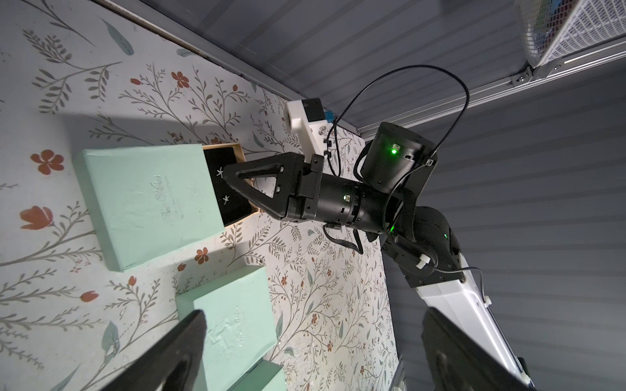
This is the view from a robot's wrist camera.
| vertical error from the gripper's centerline to the mint cardboard box @ 146,188, wrist view | 0.9 centimeters up |
| sideways offset of the mint cardboard box @ 146,188 from fingertips | 14.0 centimeters left |
